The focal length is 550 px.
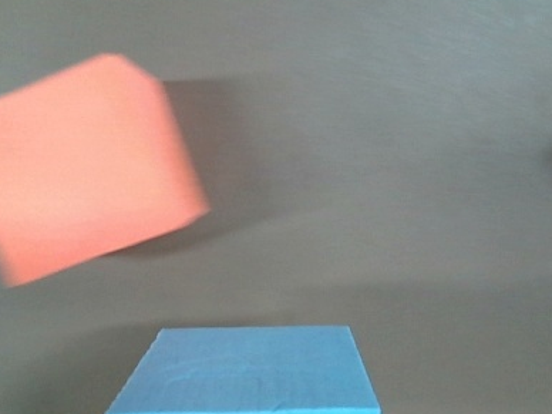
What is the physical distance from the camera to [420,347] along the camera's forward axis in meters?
0.248

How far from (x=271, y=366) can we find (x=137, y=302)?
12.2 cm

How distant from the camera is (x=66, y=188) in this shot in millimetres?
185

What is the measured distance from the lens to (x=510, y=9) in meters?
0.236

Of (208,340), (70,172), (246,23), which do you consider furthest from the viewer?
(246,23)

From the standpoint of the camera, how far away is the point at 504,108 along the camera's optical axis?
9.44 inches

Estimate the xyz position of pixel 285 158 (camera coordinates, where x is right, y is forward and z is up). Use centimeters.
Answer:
(0.4, 24.2, 2.1)

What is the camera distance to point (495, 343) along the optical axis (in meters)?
0.248

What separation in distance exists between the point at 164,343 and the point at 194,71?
0.409 feet

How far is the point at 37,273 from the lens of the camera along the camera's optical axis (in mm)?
188

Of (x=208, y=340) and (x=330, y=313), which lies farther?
(x=330, y=313)

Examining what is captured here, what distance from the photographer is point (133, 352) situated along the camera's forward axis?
0.249 m

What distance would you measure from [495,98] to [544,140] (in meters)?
0.029

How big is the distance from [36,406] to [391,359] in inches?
6.49

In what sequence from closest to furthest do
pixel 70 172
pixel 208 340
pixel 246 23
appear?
pixel 208 340 < pixel 70 172 < pixel 246 23

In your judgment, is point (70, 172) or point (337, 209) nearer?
point (70, 172)

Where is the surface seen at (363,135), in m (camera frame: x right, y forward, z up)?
(0.038, 0.241, 0.031)

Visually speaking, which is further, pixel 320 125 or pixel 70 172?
pixel 320 125

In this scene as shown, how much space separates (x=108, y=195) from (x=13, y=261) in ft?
0.132

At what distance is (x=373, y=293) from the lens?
0.246 metres

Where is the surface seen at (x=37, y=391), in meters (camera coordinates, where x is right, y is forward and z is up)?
(-0.109, 0.249, -0.085)

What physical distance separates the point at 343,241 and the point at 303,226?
0.019 metres

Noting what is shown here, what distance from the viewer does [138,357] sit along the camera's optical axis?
249 mm
